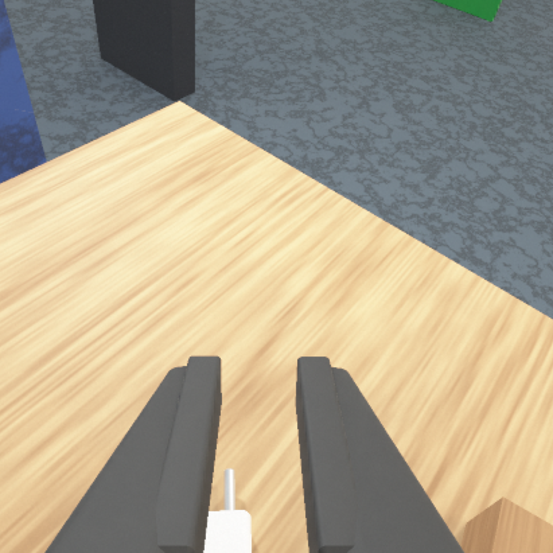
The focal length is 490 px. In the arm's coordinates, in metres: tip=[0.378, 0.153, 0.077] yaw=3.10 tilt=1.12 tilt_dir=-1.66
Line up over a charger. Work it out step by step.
Charger: at (229, 524)
Where the gripper would land if it went straight down: (229, 535)
Gap right in the image ≈ 0.000 m
Gap up in the image ≈ 0.004 m
Image right, in the arm's axes = (cos(yaw), sin(yaw)) = (cos(3.10), sin(3.10)) = (-0.999, 0.042)
Image up, in the arm's axes = (-sin(yaw), cos(yaw)) = (-0.042, -0.999)
Move = gap right * image right + gap up * image up = 0.000 * (-0.999, 0.042) + 0.004 * (-0.042, -0.999) = (0.000, -0.004) m
New position = tip + move = (0.378, 0.153) + (0.000, -0.004) = (0.378, 0.149) m
Length of the move = sqrt(0.000^2 + (-0.004)^2) = 0.004 m
Lined up before the move (within 0.02 m)? 0.004 < 0.02, so yes
